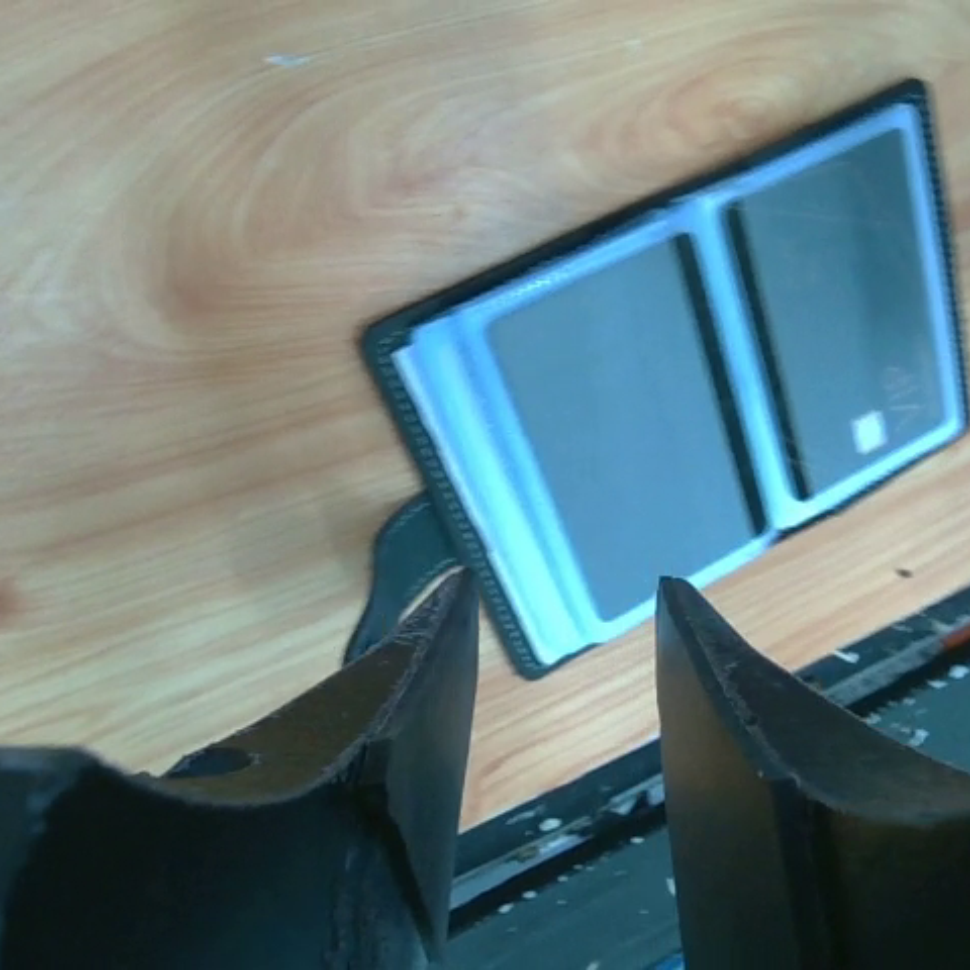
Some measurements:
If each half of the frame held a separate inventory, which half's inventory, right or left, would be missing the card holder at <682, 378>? left
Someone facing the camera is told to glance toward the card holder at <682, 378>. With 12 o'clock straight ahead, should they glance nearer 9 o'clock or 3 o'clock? 9 o'clock
